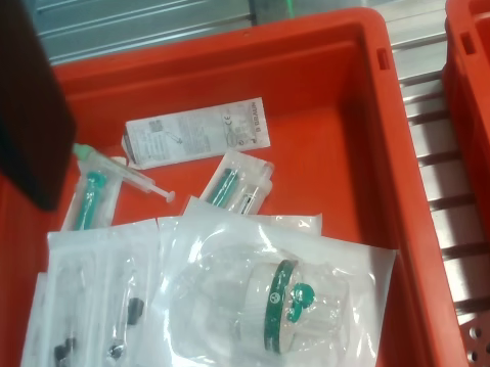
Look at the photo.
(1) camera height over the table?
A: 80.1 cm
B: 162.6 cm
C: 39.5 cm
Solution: C
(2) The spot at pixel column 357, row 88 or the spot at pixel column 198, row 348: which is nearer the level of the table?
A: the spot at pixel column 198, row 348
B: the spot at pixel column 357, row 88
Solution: B
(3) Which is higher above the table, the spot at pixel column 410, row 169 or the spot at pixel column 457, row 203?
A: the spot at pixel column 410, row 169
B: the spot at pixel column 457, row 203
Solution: A
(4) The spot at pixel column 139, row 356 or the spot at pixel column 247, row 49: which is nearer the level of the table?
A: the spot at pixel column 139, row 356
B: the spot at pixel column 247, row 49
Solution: A
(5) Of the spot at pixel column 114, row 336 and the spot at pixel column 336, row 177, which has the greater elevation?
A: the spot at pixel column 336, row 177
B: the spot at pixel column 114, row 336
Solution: B
